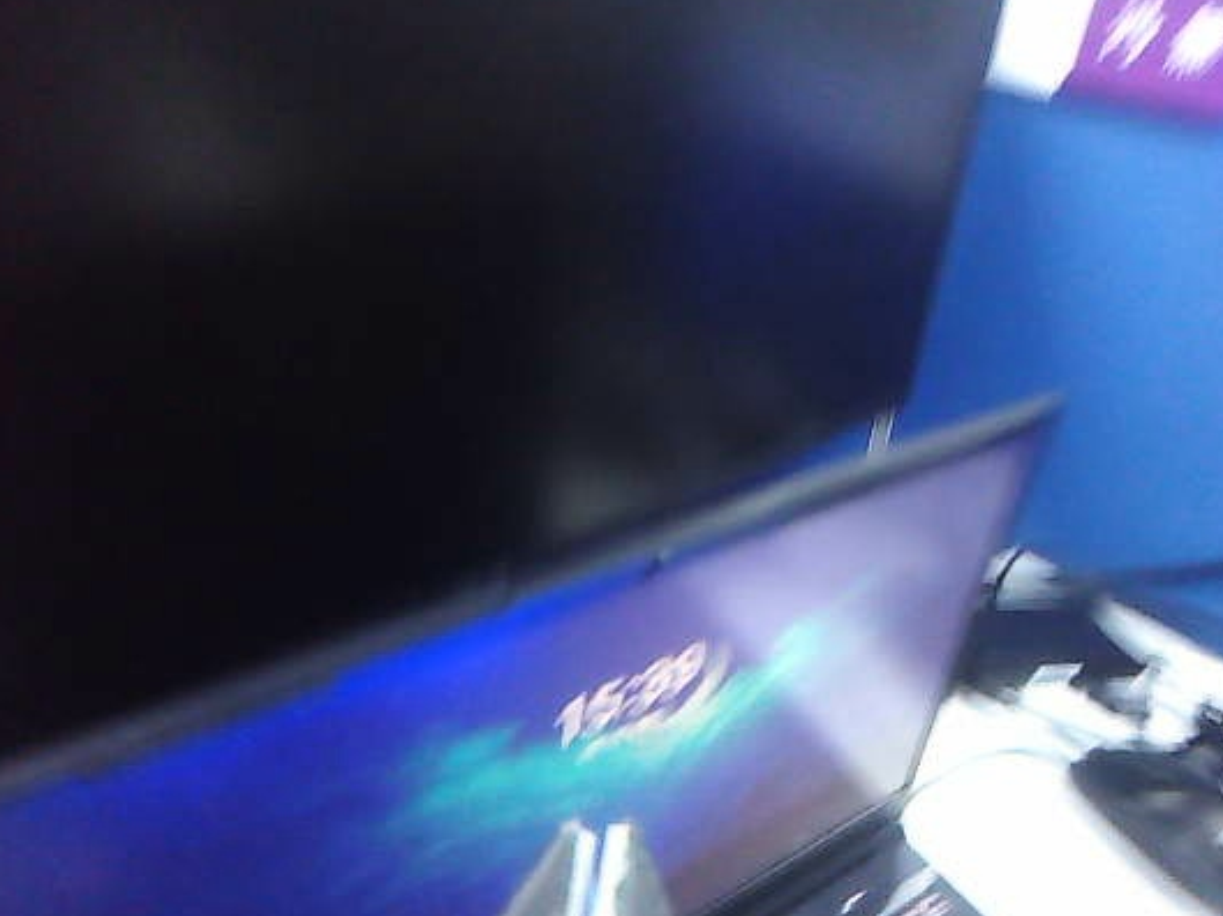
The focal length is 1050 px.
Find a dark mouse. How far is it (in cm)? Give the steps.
Location: (1168, 808)
Edge pixels: (1153, 859), (1220, 788)
Size in pixels = sqrt((1220 - 1153)^2 + (859 - 788)^2) = 98 px
Physical size: about 4.8 cm
Distance = focal length * physical size / size in pixels = 1050 * 4.8 / 98 = 51.4 cm
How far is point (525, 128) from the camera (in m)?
0.359
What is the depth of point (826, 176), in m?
0.485
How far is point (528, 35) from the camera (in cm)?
34.2
